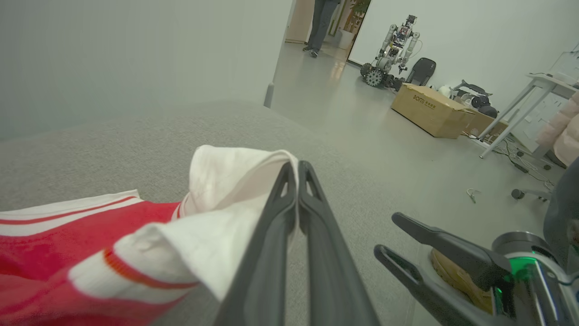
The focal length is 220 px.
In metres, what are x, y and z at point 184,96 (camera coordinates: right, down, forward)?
(-0.359, -0.207, 0.756)

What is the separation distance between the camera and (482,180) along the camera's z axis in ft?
5.546

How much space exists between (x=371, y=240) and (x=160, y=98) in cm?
71.5

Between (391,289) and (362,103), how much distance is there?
228.8 centimetres

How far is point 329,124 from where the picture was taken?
1.691 meters

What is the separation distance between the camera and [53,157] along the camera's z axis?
9.52 inches

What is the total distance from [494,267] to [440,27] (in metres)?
3.917

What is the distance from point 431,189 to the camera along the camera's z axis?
1.369m

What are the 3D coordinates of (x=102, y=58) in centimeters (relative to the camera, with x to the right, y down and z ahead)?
(-45.1, -23.7, 51.5)

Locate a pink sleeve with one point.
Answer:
(565, 131)

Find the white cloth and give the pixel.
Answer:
(235, 181)

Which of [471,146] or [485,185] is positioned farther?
[471,146]

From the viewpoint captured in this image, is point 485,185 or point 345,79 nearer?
point 485,185

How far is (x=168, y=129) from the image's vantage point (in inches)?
13.81

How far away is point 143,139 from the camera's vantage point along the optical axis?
0.312m

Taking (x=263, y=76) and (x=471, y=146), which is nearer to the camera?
(x=263, y=76)

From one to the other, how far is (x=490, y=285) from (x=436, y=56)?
389.7 cm

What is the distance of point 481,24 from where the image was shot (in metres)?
2.724

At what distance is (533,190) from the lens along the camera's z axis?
5.971 ft

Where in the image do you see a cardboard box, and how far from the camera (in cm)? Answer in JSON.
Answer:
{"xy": [430, 110], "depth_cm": 205.5}
